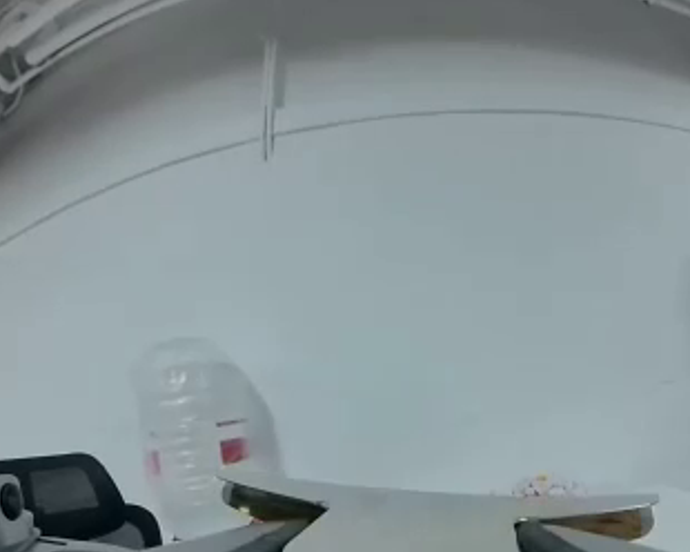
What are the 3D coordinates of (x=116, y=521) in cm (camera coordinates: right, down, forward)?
(-46.4, 42.7, 49.1)

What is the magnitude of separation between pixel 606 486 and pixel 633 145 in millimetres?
1357

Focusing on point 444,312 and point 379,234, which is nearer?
point 444,312

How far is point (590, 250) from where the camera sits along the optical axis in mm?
965

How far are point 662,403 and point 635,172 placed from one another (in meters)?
0.916

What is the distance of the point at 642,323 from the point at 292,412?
116.5 centimetres

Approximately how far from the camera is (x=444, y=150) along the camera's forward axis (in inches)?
46.89

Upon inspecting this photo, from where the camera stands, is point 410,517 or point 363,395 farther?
point 363,395

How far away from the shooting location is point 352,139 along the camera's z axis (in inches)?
49.89

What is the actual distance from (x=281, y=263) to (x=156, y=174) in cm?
74.5

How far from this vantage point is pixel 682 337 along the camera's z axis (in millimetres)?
792

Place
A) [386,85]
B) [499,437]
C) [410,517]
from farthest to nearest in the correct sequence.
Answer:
[386,85] → [499,437] → [410,517]

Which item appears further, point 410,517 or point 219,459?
point 219,459

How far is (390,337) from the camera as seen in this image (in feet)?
3.158

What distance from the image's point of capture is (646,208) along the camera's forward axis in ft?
3.265

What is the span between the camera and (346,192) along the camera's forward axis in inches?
46.35

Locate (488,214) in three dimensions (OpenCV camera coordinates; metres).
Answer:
(0.463, -0.218, 1.066)

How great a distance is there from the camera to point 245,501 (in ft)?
0.343

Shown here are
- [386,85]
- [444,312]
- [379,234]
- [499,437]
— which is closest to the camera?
[499,437]

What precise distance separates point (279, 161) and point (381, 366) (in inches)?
32.93

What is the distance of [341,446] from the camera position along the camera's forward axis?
86.7 centimetres

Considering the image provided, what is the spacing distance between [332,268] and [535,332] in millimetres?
656

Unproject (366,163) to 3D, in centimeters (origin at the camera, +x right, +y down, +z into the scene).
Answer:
(6.7, -39.9, 121.3)
